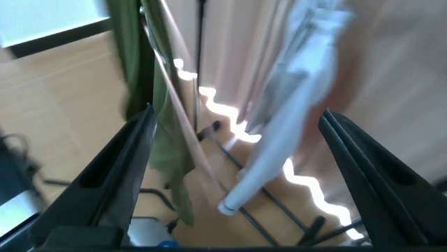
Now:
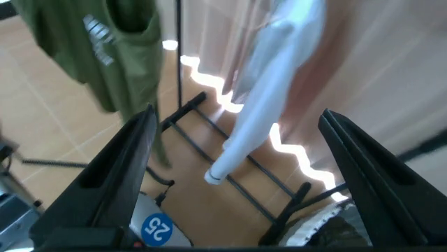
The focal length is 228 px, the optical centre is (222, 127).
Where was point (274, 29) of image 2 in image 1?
[291, 74]
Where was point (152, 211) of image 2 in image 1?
[163, 238]
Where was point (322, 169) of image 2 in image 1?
[336, 203]
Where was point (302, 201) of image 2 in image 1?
[316, 236]
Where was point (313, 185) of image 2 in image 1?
[327, 219]
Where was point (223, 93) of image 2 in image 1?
[237, 122]
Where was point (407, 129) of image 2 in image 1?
[424, 166]
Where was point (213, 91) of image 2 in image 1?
[227, 120]
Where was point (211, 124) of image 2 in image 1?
[225, 153]
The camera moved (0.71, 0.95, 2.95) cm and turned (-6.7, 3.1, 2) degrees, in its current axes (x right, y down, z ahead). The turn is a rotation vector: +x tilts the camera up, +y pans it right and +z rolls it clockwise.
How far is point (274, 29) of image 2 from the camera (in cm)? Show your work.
Match in image 1: (291, 74)
Lens distortion: small
Corrected for the turn = (291, 74) rotated by (6.7, -3.1, -2) degrees = (278, 44)
Parallax in y = 44 - 29 = 15 px
Pixels from centre = 44 - 127 = -83 px
Depth = (focal length * move down - pixels from centre * move ahead) / parallax = (228 * 0.95 - (-83) * 2.95) / 15 = (216.6 - (-244.85)) / 15 = 461.45 / 15 = 30.8 cm
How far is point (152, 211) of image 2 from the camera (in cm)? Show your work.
Match in image 1: (163, 238)
Lens distortion: small
Corrected for the turn = (163, 238) rotated by (6.7, -3.1, -2) degrees = (156, 210)
Parallax in x = 156 - 152 = 4 px, too small to triangulate
Depth ~ 74.4 cm
